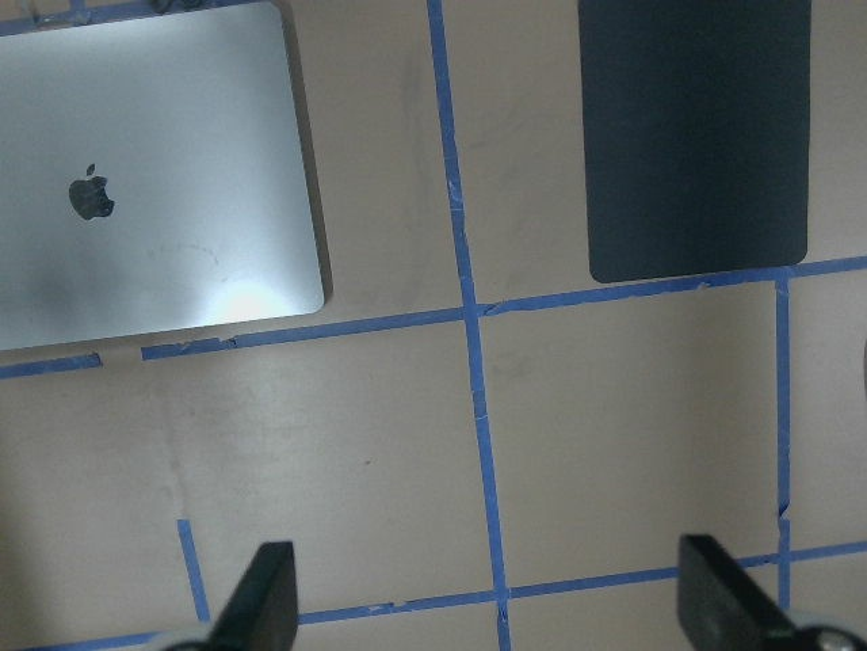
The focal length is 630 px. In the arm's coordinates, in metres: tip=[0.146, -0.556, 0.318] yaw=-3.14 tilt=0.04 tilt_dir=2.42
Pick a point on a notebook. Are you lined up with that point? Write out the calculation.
Notebook: pixel (149, 190)
Spot straight below the gripper: (443, 349)
Offset right in the picture ≈ -0.207 m
Offset up in the picture ≈ 0.121 m
Picture right, in the arm's axes = (cos(yaw), sin(yaw)) = (cos(-3.14), sin(-3.14)) = (-1.000, -0.002)
Picture up, in the arm's axes = (-sin(yaw), cos(yaw)) = (0.002, -1.000)
Move = offset right × picture right + offset up × picture up = -0.207 × (-1.000, -0.002) + 0.121 × (0.002, -1.000) = (0.207, -0.121) m
Target = tip + move = (0.146, -0.556) + (0.207, -0.121) = (0.353, -0.677) m
Length of the move = √(0.207² + (-0.121)²) = 0.240 m
Lined up (within 0.02 m)? 0.240 ≥ 0.02, so no
